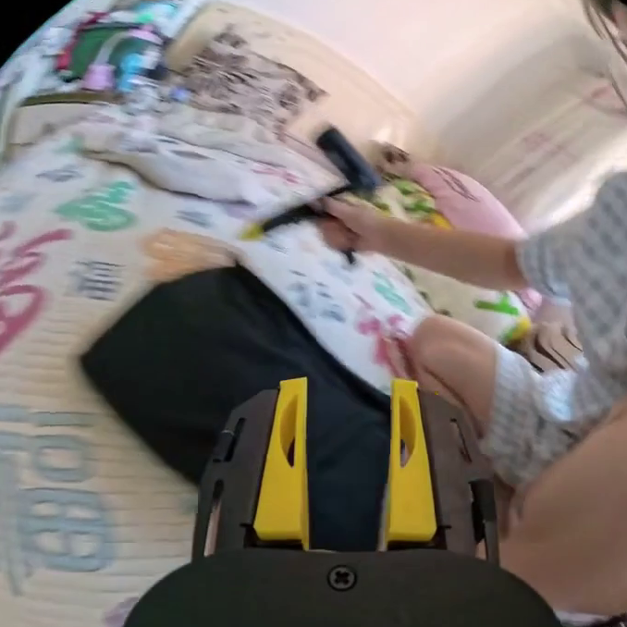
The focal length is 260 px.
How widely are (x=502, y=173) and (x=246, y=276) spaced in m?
1.69

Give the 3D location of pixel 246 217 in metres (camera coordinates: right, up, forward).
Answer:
(-0.138, 0.198, 0.519)

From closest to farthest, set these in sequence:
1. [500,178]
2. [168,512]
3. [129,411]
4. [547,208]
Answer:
1. [168,512]
2. [129,411]
3. [547,208]
4. [500,178]

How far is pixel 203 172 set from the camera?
18.56 inches

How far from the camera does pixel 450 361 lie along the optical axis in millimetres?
395

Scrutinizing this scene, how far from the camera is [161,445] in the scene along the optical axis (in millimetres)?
179

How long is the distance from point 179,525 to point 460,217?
119.9 cm

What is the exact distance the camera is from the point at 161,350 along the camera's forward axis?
23.7 centimetres

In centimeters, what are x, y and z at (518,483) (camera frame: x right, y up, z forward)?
(34.8, -27.2, 28.2)

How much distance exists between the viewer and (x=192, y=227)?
0.41 m

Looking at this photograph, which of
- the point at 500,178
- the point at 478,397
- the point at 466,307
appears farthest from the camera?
the point at 500,178

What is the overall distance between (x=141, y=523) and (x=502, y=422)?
1.619ft

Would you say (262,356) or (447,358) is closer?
(262,356)

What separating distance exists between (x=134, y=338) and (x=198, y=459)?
0.14 m

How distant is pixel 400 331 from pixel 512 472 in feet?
1.20

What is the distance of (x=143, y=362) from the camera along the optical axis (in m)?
0.22

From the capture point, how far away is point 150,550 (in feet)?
0.38

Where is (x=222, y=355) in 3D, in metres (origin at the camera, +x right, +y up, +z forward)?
(-0.099, -0.042, 0.271)

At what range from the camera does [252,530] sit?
53 millimetres

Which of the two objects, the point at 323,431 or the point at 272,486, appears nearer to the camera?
the point at 272,486

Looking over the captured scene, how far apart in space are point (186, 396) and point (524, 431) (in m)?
0.48

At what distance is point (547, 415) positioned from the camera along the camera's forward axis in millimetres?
271

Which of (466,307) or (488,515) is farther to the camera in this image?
(466,307)
